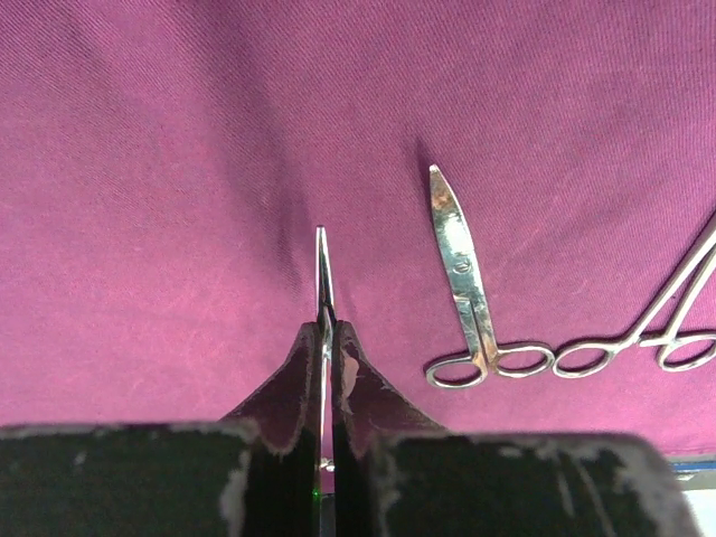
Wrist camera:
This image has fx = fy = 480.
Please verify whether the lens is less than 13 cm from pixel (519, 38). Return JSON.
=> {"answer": true}
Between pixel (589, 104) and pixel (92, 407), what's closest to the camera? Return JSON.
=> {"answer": "pixel (589, 104)"}
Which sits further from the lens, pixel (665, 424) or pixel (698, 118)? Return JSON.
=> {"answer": "pixel (665, 424)"}
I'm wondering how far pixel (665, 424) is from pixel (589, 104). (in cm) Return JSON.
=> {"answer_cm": 22.9}
